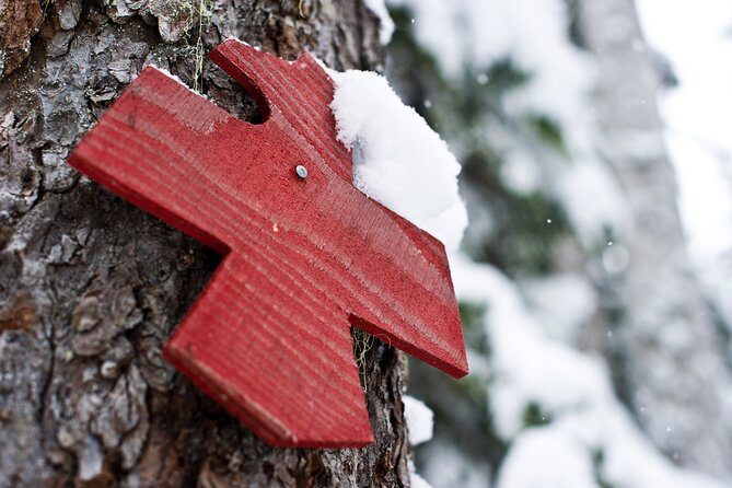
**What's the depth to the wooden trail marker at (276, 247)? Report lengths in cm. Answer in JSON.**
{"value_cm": 37.3}

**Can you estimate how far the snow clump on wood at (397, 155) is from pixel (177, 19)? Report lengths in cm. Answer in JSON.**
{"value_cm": 12.5}

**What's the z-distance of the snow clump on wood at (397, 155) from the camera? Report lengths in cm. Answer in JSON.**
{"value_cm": 44.7}

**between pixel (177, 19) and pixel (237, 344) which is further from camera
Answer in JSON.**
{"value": "pixel (177, 19)"}

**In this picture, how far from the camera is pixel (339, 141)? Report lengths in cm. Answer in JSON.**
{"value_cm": 43.7}

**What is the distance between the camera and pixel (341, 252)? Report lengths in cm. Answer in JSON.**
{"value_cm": 39.8}

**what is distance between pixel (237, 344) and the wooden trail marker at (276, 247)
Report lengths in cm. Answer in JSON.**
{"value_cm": 4.8}

